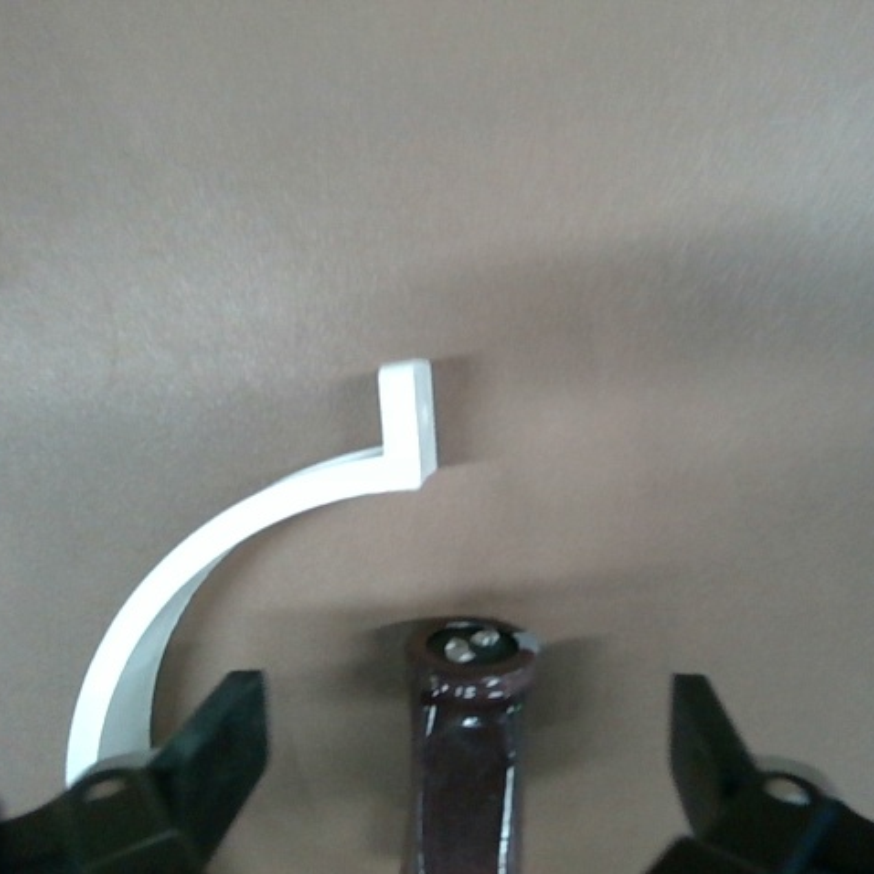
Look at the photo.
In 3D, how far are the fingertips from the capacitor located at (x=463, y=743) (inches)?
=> 0.5
